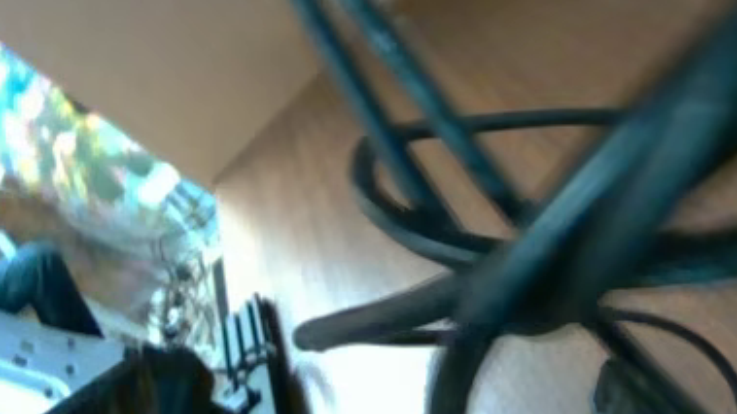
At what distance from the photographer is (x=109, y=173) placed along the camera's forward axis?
271.0cm

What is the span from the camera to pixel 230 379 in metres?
0.615

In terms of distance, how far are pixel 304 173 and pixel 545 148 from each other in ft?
1.178

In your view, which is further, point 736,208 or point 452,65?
point 452,65

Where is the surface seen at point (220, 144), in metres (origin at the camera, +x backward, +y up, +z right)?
(-0.994, 0.099, -0.232)

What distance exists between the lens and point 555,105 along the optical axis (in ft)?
1.842

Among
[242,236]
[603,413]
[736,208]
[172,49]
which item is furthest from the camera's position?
[172,49]

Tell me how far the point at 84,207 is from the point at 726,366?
2755mm

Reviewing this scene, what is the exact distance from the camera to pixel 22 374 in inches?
15.87

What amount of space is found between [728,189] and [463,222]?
215mm

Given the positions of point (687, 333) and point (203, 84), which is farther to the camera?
point (203, 84)

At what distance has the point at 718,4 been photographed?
1.625 feet

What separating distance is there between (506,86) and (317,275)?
27.3 cm

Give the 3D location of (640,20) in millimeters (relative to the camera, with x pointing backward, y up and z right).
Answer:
(-547, 166, 242)

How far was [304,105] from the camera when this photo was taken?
0.932m

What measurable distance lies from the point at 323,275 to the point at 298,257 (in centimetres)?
6.3

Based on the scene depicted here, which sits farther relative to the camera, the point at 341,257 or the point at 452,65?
the point at 452,65

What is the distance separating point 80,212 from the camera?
106.92 inches

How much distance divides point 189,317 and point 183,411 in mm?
2335

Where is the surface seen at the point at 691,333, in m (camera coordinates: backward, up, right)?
(-0.373, -0.074, 0.191)

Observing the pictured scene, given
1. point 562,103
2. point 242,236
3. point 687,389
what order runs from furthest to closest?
point 242,236 → point 562,103 → point 687,389

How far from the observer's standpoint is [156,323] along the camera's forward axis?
9.368ft

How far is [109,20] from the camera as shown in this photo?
84.4cm
